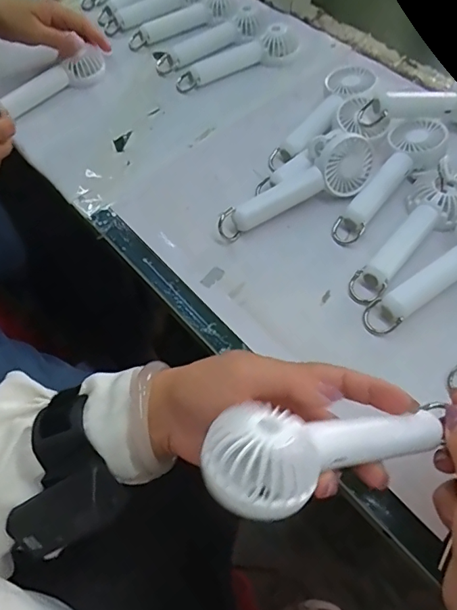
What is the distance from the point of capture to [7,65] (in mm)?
622

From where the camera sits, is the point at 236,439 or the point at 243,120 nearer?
the point at 236,439

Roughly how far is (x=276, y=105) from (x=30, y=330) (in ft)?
1.744

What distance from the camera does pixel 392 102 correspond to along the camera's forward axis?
0.475 m

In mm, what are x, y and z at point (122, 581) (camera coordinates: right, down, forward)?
(-139, 363, 626)

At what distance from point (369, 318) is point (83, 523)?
268 mm

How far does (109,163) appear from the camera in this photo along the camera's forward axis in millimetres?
524

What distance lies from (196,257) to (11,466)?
237mm

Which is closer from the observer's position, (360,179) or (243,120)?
(360,179)

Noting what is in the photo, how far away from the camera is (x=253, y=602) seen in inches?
29.48

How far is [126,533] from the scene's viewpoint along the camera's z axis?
0.631m

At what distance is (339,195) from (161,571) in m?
0.537

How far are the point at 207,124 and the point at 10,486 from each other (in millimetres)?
429

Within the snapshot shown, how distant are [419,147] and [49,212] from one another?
0.520 meters

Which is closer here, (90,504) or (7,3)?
(90,504)

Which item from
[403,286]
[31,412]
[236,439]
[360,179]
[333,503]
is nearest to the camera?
[236,439]

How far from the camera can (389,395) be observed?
11.09 inches

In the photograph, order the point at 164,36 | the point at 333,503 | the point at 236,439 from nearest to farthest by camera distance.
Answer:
the point at 236,439
the point at 164,36
the point at 333,503

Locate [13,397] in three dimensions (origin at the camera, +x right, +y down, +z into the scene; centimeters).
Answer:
(-14.3, 6.2, 31.6)

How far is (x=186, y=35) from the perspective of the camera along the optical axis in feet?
2.071

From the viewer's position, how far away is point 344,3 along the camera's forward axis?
5.562 ft

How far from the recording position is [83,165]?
1.715ft

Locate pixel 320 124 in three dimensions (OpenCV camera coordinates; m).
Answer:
(0.098, -0.192, 0.508)
